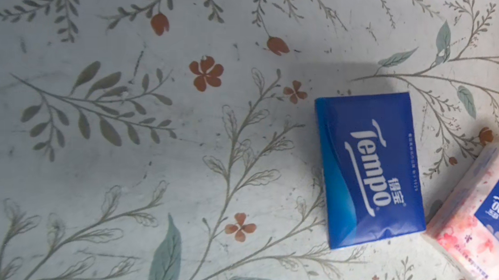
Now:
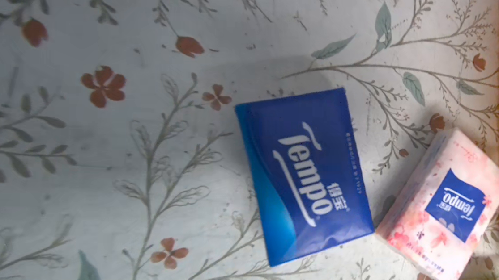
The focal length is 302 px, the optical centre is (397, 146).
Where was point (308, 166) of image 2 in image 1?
[373, 160]
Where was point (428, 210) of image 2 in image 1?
[477, 215]
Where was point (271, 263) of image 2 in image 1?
[331, 246]
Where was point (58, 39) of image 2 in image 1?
[176, 30]
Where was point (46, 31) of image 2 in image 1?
[168, 23]
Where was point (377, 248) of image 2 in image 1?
[421, 248]
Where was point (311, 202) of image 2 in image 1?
[373, 193]
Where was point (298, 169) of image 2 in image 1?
[364, 162]
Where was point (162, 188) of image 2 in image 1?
[241, 167]
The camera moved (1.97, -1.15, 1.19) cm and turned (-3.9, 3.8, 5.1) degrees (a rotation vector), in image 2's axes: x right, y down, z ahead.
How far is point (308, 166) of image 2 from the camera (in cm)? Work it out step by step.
In image 1: (373, 160)
Lens distortion: small
Corrected for the turn = (373, 160) rotated by (3.9, -3.8, -5.1) degrees = (353, 142)
Shift in x = 353 - 308 = 45 px
Pixels from centre = 353 - 397 = -44 px
Depth = (focal length · move right - pixels from centre · move ahead) / shift = (302 · 1.97 - (-44) · 1.19) / 45 = (594.94 - (-52.36)) / 45 = 647.3 / 45 = 14.4 cm
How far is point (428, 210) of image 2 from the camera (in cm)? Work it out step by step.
In image 1: (477, 215)
Lens distortion: small
Corrected for the turn = (477, 215) rotated by (3.9, -3.8, -5.1) degrees = (460, 187)
Shift in x = 460 - 428 = 32 px
Pixels from centre = 460 - 397 = 63 px
Depth = (focal length · move right - pixels from centre · move ahead) / shift = (302 · 1.97 - 63 · 1.19) / 32 = (594.94 - 74.97) / 32 = 519.97 / 32 = 16.2 cm
